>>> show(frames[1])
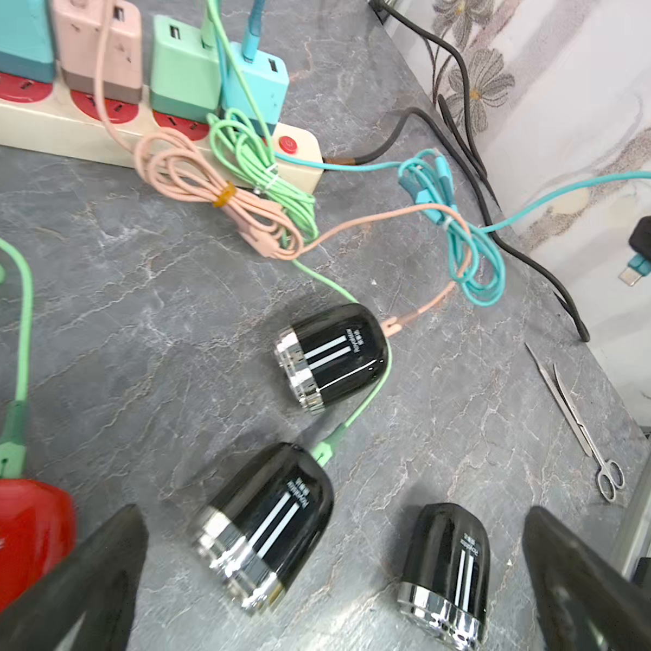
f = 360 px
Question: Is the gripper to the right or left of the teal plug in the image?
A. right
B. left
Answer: A. right

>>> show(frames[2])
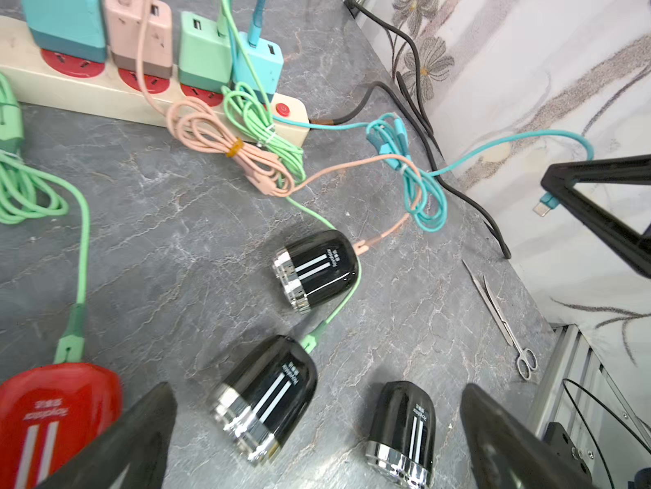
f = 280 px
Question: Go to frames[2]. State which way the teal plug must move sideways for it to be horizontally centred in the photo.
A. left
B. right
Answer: B. right

